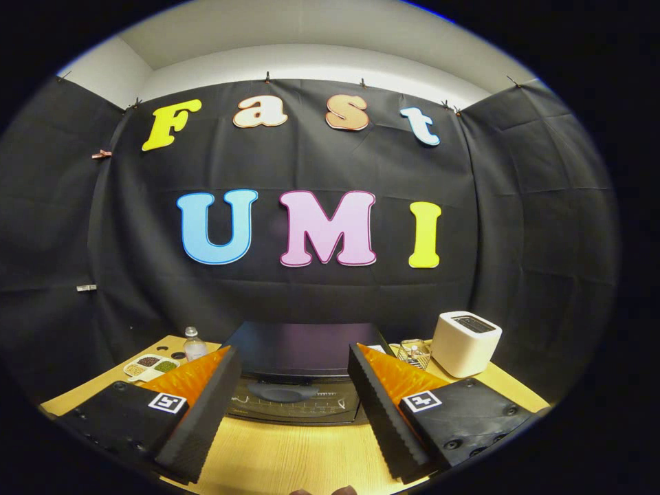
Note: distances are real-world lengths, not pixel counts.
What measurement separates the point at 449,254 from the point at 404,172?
459 millimetres

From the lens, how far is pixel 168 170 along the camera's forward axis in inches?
28.12

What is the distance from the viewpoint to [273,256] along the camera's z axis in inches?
31.14

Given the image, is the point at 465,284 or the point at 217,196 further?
the point at 465,284

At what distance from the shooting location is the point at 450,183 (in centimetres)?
96.7

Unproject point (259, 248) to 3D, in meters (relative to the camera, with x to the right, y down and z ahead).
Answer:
(-0.252, 0.003, 0.783)

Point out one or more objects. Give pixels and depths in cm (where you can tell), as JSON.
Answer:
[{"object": "white divided dish", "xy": [150, 366], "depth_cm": 38.1}, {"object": "black toaster oven", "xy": [298, 347], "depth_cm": 36.8}, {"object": "white slot toaster", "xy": [466, 342], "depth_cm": 43.8}, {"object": "small wire basket", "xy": [415, 352]}, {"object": "wooden table", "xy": [287, 456]}, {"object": "clear water bottle", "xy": [195, 344]}]

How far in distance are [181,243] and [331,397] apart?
30.93 inches

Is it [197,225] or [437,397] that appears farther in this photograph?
[197,225]

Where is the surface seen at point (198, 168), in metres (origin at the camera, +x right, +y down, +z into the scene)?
(-0.514, -0.377, 0.745)

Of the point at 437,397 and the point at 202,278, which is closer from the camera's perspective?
the point at 437,397

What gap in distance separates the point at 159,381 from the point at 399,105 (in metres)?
1.421

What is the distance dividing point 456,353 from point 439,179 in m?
0.861

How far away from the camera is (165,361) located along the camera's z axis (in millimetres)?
425

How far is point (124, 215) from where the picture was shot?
2.089 feet

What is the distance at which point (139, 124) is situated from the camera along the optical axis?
662 millimetres

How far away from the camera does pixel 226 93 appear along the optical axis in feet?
2.550

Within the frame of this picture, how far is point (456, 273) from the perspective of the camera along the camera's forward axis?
923mm
